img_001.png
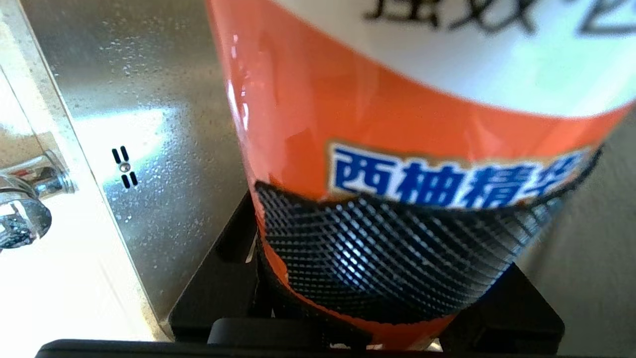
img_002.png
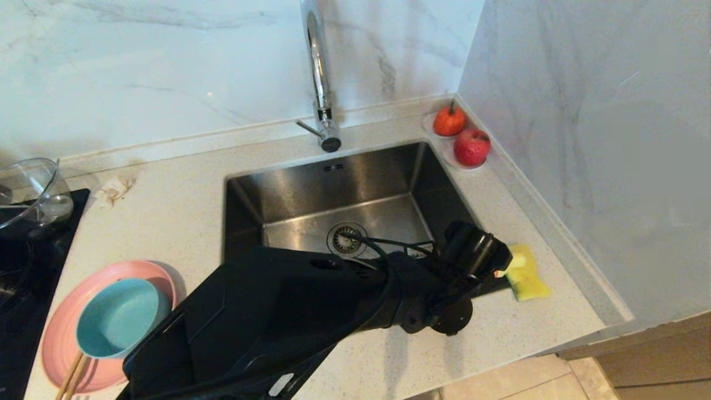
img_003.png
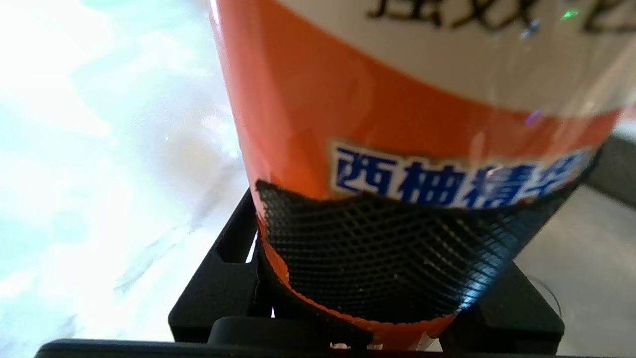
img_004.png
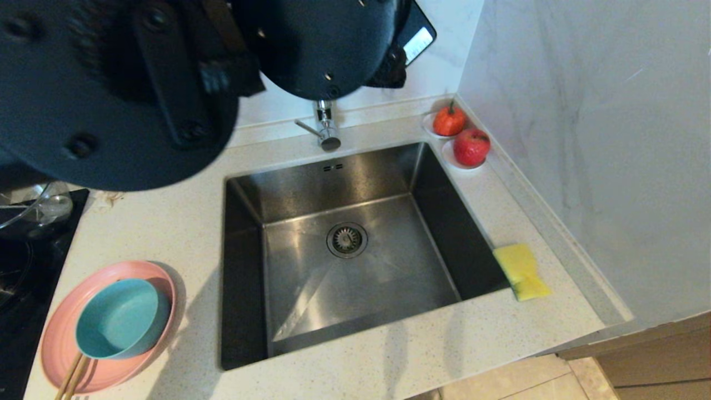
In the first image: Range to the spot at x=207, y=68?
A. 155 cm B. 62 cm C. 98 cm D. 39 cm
D. 39 cm
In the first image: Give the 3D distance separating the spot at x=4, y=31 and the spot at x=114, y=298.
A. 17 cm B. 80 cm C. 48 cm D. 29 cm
D. 29 cm
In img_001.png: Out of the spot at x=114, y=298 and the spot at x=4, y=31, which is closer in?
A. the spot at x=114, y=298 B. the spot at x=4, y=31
B. the spot at x=4, y=31
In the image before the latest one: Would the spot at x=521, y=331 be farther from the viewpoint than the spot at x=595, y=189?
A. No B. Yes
A. No
